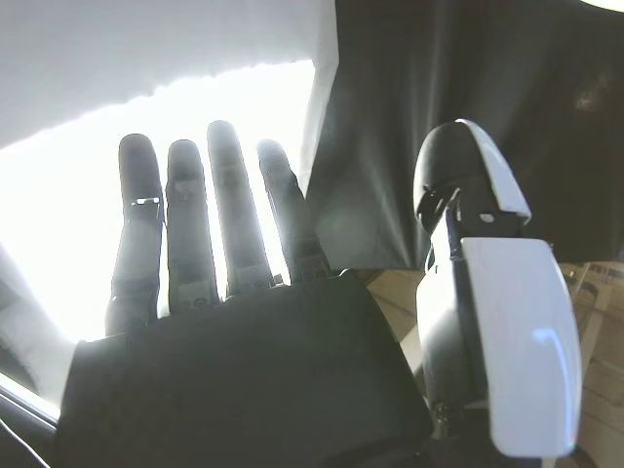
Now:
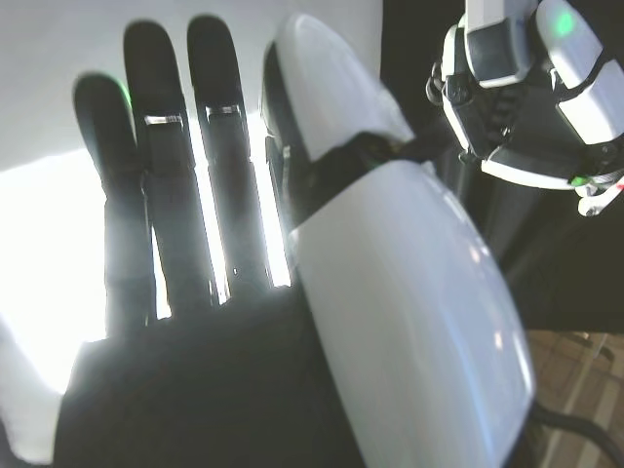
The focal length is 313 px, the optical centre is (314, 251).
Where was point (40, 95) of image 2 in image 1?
[31, 79]
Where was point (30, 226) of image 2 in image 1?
[37, 195]
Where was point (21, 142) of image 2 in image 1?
[21, 122]
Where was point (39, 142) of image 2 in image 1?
[35, 121]
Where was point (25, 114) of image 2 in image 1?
[21, 97]
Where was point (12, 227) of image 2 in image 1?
[22, 196]
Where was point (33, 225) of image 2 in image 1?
[39, 194]
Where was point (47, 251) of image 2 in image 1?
[53, 215]
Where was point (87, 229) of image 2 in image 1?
[84, 195]
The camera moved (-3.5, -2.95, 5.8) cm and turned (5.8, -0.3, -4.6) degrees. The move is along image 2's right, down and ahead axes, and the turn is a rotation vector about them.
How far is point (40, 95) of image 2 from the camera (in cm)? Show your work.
In image 1: (31, 79)
Lens distortion: too large to triangulate
Depth by eye ≈ 22.2 cm
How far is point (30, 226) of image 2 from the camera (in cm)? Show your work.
In image 1: (37, 195)
Lens distortion: too large to triangulate
Depth by eye ≈ 26.9 cm
